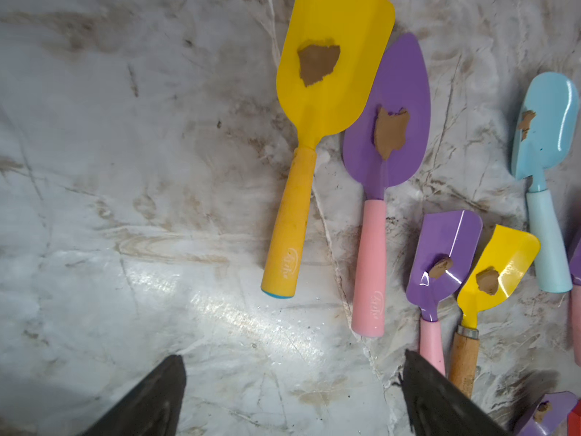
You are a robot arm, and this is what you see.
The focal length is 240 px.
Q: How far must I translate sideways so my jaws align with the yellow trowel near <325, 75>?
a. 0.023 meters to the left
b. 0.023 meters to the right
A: b
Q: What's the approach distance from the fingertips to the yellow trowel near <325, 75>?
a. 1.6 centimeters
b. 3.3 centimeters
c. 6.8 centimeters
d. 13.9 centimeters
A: d
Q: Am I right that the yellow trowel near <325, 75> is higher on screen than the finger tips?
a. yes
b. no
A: a
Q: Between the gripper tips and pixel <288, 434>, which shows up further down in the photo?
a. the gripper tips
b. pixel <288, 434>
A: b
